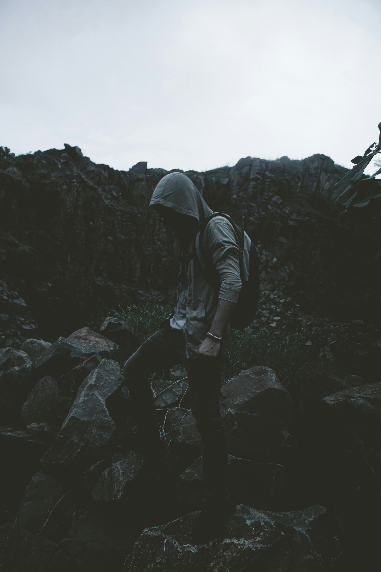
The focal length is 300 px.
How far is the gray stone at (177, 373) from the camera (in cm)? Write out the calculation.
Edges: (169, 372), (186, 372)
Actual size ~ 19.5 cm
Size in the image = 186 - 169 = 17 px
Distance from the camera = focal length * actual size / size in the image = 300 * 19.5 / 17 = 344.1 cm
